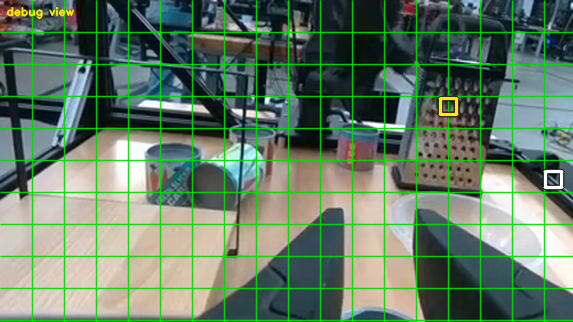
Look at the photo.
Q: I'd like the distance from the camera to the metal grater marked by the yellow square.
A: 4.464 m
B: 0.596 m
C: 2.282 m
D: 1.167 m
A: B: 0.596 m
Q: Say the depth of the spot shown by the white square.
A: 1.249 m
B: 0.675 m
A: B: 0.675 m
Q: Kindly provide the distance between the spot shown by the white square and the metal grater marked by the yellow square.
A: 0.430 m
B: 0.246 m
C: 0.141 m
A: B: 0.246 m
